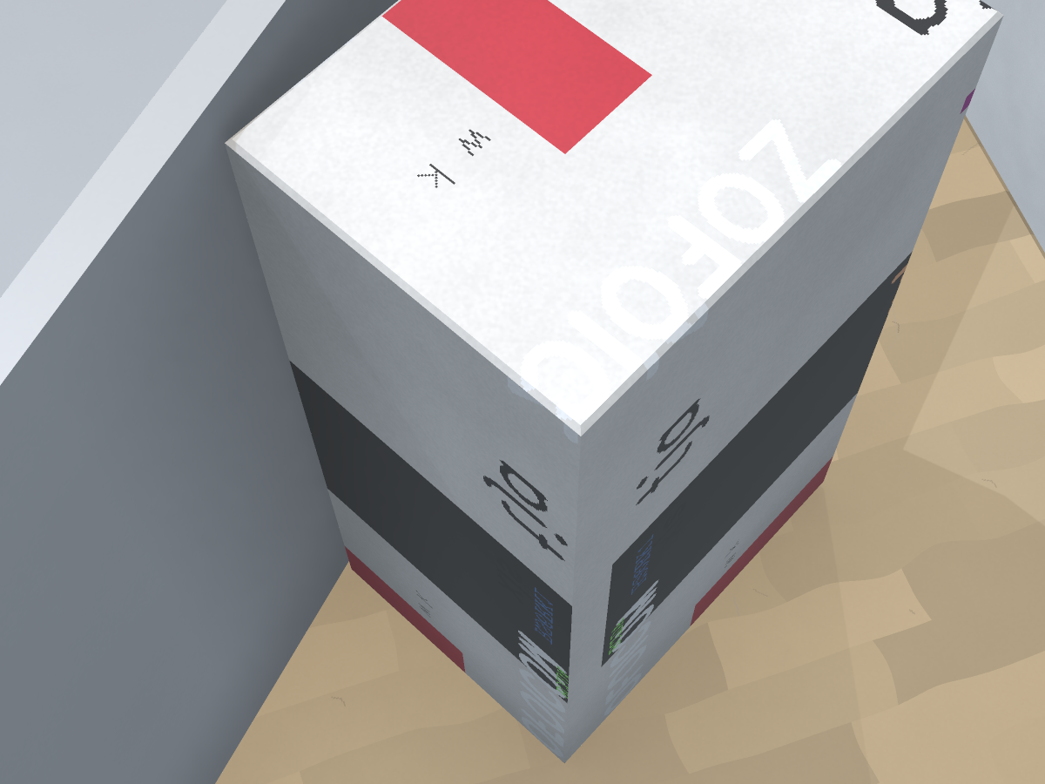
(1) Guess how far the spot at (933,220) is from the lens. In cm, please. Round it.
Solution: From the lens, the spot at (933,220) is about 40 centimeters away.
(2) What is the distance between the camera and the box at pixel (592,300) (cm)? Round it.
Solution: The box at pixel (592,300) appears at a camera distance of 21 centimeters.
(3) Please tell me the depth of the spot at (406,386) as seen from the camera. In cm, please. Round it.
Solution: The spot at (406,386) has a depth from the camera of 24 centimeters.
